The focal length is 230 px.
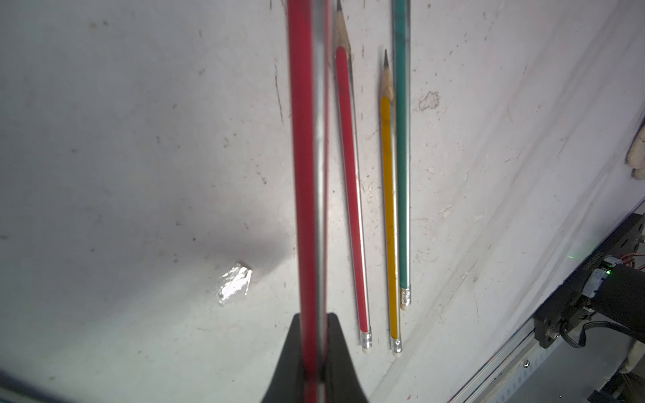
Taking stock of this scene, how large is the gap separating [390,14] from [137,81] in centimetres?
10.5

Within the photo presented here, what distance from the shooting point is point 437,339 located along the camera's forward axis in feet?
0.644

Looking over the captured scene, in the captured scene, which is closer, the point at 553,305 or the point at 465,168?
the point at 465,168

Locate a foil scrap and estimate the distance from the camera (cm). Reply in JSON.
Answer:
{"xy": [235, 284], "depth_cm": 11.0}

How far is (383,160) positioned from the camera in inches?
4.76

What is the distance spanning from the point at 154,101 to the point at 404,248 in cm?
13.9

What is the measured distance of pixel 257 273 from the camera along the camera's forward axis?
113 mm

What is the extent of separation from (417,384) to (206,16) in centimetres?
28.1

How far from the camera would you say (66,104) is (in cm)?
7.1

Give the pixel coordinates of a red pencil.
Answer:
(306, 157)

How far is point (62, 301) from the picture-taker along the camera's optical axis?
0.279ft

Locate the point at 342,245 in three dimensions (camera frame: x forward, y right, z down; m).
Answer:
(0.128, 0.014, 0.025)

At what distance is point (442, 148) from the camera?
137 millimetres

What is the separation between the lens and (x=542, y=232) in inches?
8.44

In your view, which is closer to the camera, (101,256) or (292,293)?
(101,256)

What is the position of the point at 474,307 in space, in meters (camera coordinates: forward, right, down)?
(0.205, 0.143, 0.092)

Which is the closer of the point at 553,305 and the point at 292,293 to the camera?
the point at 292,293

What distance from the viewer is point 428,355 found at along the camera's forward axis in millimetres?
198

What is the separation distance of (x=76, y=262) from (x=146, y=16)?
0.277ft
